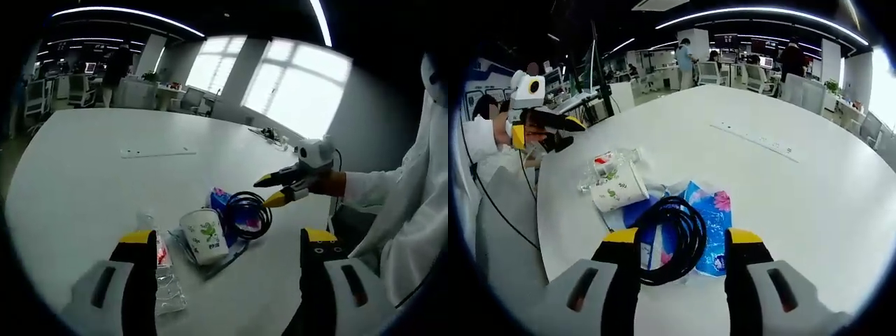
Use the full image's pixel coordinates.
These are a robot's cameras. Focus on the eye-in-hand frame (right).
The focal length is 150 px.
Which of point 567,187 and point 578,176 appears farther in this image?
point 578,176

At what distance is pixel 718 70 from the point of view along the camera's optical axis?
2414 mm

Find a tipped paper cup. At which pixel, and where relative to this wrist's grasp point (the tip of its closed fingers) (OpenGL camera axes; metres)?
[618,188], offset (-0.099, 0.020, -0.071)

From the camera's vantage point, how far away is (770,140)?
36.2 centimetres

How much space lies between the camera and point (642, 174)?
0.31 m

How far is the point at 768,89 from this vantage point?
7.012ft

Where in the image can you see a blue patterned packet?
[708,223]

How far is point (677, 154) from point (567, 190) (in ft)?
0.96

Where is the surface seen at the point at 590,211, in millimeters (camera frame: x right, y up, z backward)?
(-173, -95, -238)

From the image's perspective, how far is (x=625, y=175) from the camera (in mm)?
203

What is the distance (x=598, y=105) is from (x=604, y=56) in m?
3.77

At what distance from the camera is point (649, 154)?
0.36 meters

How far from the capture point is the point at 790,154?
307 mm

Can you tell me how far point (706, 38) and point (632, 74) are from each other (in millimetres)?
3151

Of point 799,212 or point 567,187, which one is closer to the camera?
point 799,212

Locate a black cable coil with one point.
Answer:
(670, 238)

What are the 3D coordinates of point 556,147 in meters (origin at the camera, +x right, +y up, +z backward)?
(-0.518, 0.066, -0.458)

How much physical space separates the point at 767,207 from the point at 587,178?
1.275 feet

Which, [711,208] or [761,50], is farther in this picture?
[761,50]

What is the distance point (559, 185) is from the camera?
0.30 m
